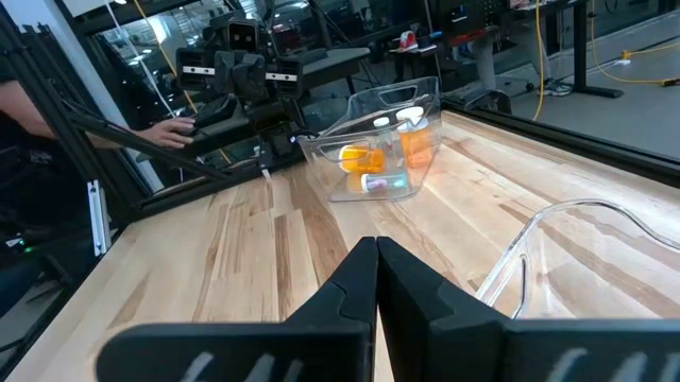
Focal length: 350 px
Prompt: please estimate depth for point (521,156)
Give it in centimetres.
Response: 47.6

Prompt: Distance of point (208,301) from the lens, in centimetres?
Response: 39.1

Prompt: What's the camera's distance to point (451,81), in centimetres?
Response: 368.9

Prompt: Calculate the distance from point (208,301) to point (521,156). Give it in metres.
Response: 0.446

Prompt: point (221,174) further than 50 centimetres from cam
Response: yep

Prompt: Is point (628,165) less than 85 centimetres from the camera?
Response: yep

